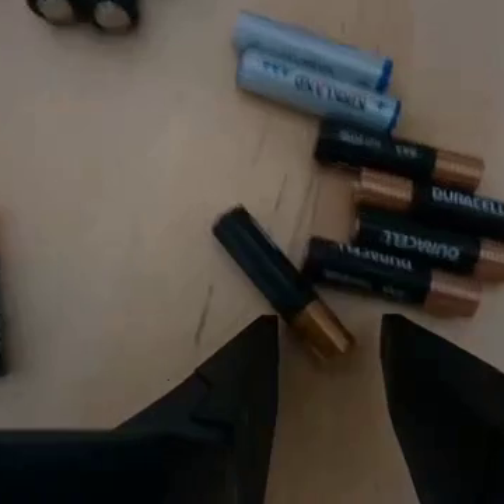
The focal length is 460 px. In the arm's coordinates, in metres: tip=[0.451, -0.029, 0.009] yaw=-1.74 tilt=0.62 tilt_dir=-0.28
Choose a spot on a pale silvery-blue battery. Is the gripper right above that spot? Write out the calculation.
Pale silvery-blue battery: at (273, 77)
Where the gripper would land: (326, 335)
Offset right in the image ~ -0.014 m
Offset up in the image ~ 0.064 m
Image right, in the arm's axes = (cos(yaw), sin(yaw)) = (cos(-1.74), sin(-1.74)) = (-0.168, -0.986)
Image up, in the arm's axes = (-sin(yaw), cos(yaw)) = (0.986, -0.168)
Move = offset right * image right + offset up * image up = -0.014 * (-0.168, -0.986) + 0.064 * (0.986, -0.168) = (0.065, 0.003) m
New position = tip + move = (0.451, -0.029) + (0.065, 0.003) = (0.516, -0.026) m
Length of the move = sqrt(0.065**2 + 0.003**2) = 0.065 m
Lined up (within 0.02 m)? 0.065 >= 0.02, so no
